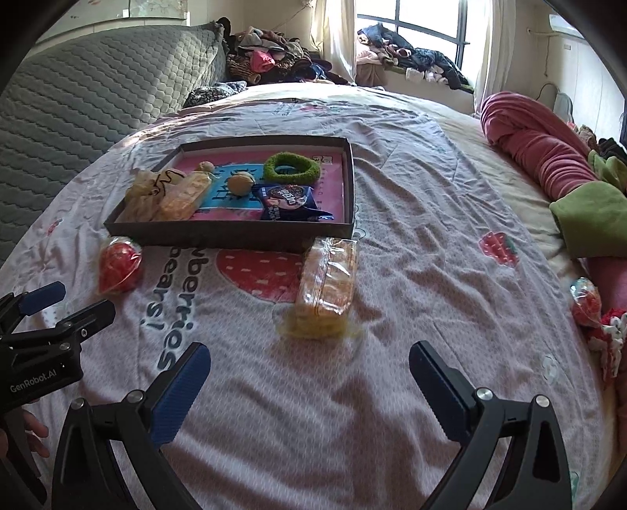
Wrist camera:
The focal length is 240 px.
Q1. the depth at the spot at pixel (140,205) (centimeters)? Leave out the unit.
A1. 23.8

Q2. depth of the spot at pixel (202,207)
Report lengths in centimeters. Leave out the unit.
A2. 27.0

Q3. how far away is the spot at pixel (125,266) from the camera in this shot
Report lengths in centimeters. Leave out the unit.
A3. 17.4

